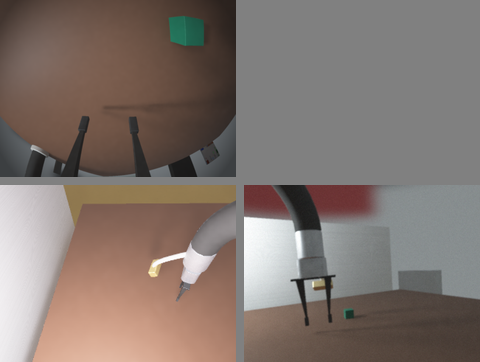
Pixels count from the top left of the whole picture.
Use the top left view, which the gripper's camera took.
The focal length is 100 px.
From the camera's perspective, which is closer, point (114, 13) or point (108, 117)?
point (114, 13)

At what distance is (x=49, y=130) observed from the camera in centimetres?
18.0

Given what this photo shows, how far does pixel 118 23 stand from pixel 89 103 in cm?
11.0

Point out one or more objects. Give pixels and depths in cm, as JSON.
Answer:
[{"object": "cube", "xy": [187, 30], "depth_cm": 6.2}]

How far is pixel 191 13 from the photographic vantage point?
0.071m

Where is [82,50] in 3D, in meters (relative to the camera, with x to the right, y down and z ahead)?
(-0.038, -0.041, 0.096)

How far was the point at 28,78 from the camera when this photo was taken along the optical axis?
10.6 cm

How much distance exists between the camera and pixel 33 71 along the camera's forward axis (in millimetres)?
101

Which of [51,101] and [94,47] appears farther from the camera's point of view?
[51,101]

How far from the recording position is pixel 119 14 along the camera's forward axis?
0.256ft

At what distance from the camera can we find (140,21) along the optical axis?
0.082m

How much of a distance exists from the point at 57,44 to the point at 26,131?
0.312 m

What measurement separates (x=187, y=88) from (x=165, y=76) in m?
0.055

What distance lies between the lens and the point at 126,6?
0.073 meters

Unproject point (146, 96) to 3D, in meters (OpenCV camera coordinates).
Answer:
(0.041, 0.012, 0.135)

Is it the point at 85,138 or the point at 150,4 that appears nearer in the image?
the point at 150,4

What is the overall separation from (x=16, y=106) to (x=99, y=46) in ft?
0.776

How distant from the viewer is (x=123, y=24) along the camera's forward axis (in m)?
0.084
